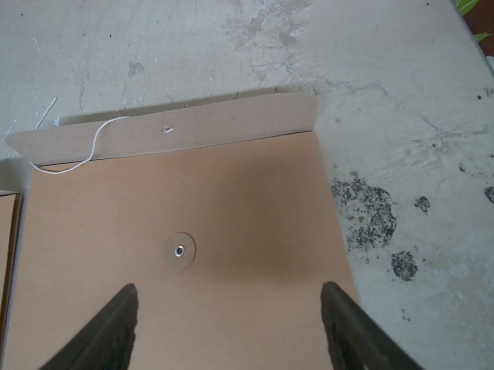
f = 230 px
[request] My fingers vs the file bag at [150, 209]: how far apart, left to right?
[reply] left: 6.5 cm
[request] Is the file bag at [150, 209] still farther away than 20 cm along the line the tool tip is pointing?
[reply] no
